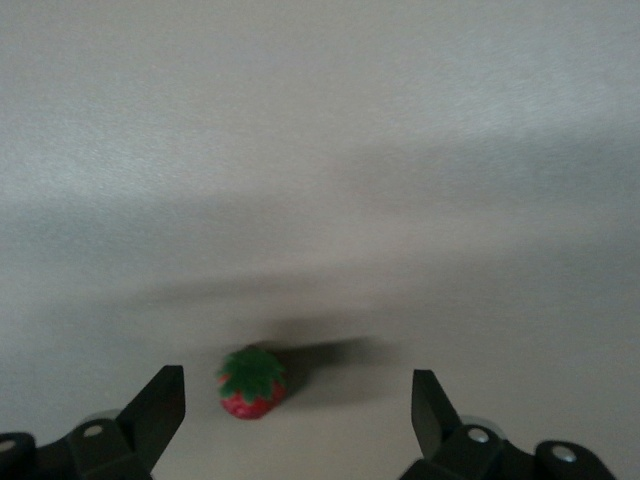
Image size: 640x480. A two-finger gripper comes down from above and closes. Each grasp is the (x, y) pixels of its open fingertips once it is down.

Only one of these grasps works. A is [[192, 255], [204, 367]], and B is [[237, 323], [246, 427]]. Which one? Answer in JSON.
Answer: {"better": "B", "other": "slips"}

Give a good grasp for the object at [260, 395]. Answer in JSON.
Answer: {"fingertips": [[242, 307], [247, 441]]}

